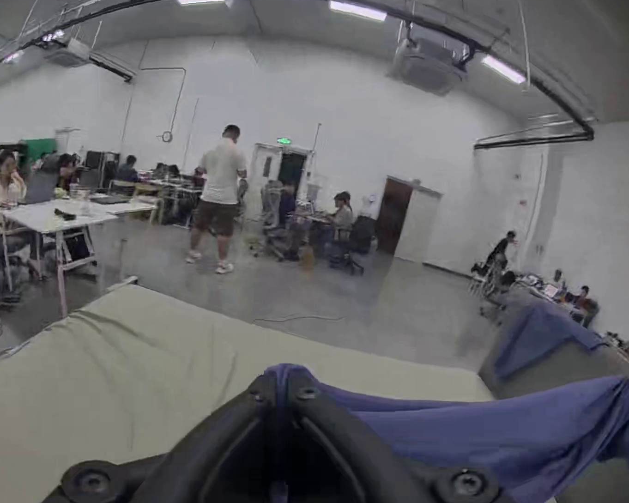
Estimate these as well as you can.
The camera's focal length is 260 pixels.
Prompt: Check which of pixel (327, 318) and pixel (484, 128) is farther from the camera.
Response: pixel (484, 128)

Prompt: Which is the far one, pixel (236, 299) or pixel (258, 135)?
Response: pixel (258, 135)

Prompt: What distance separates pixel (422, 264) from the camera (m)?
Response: 7.26

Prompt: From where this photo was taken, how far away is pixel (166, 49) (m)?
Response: 5.68

